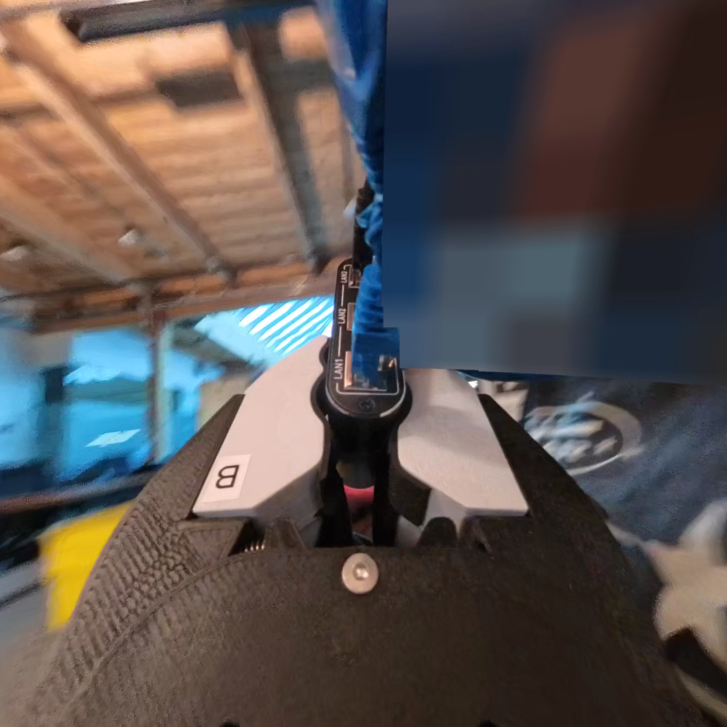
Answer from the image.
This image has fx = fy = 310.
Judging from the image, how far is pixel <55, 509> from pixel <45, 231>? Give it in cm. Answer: 266 centimeters
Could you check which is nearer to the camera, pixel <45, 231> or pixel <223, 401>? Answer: pixel <223, 401>
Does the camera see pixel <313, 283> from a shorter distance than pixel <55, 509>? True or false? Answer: false
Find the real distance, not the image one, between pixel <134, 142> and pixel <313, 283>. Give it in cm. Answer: 244 centimeters
